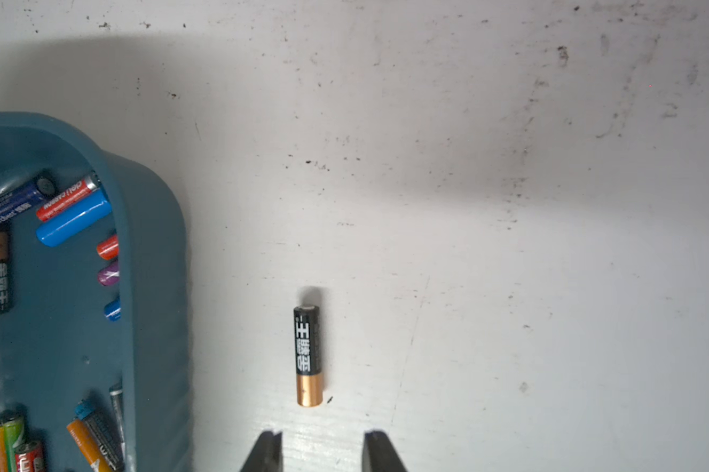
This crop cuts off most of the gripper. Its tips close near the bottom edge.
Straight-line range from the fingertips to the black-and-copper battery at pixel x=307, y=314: 0.090 meters.
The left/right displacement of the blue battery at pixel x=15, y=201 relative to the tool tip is 0.173 meters left.
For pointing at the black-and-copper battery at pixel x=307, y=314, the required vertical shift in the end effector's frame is down.
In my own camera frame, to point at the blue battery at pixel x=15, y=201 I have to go up.
